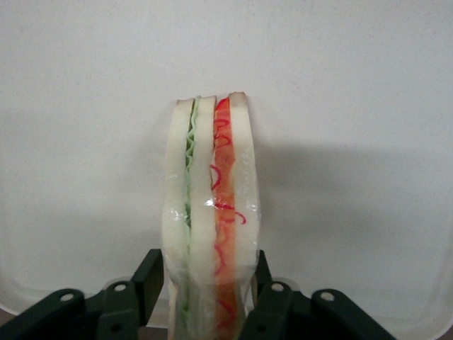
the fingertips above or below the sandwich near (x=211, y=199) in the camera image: below
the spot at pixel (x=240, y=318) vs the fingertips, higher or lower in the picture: lower
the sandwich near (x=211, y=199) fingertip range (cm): 6
